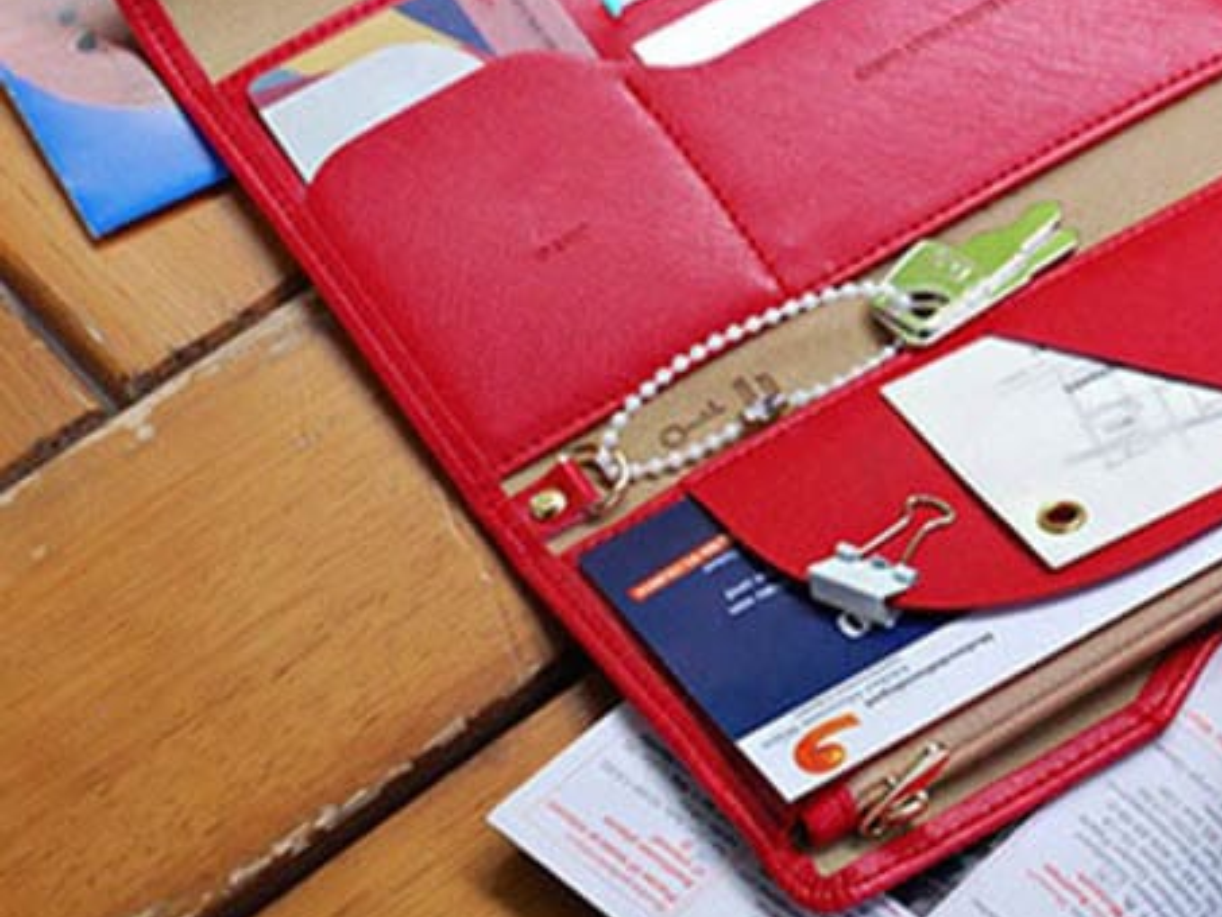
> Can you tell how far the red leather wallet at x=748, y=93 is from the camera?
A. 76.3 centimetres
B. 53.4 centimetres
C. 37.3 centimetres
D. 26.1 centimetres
A
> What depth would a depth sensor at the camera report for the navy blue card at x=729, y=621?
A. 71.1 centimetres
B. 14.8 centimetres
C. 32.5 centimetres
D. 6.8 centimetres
A
